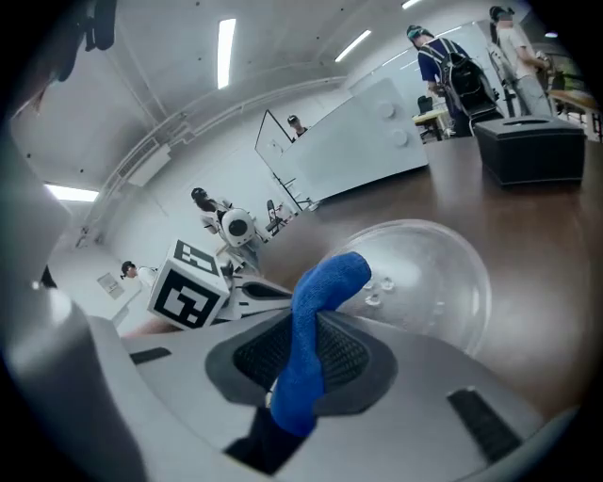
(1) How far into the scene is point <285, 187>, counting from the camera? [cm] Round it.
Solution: 280cm.
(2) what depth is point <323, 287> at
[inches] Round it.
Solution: 4in.
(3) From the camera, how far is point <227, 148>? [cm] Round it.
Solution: 261cm.
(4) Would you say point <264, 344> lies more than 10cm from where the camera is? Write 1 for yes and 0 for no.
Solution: 0
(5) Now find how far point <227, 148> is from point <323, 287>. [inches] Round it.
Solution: 145in.
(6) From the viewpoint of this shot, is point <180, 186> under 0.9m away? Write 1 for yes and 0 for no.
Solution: 0
